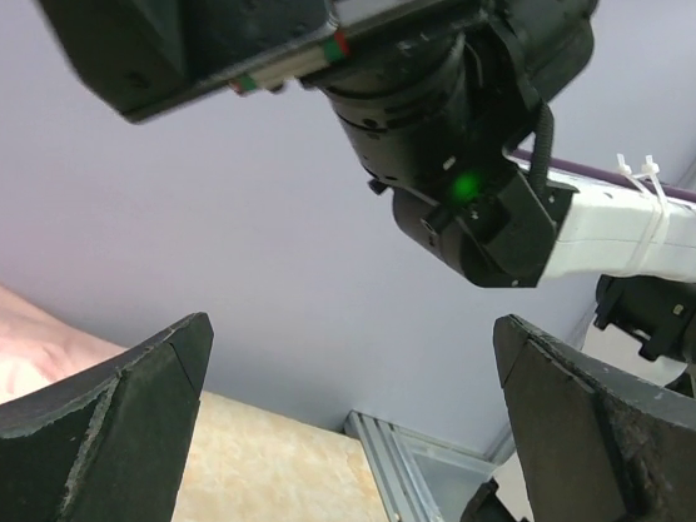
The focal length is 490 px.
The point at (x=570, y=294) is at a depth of 79.0 centimetres.
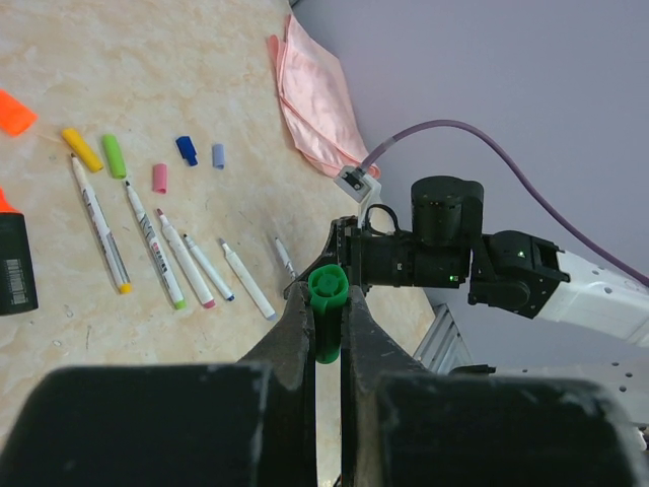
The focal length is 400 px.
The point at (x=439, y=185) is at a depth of 39.3 centimetres.
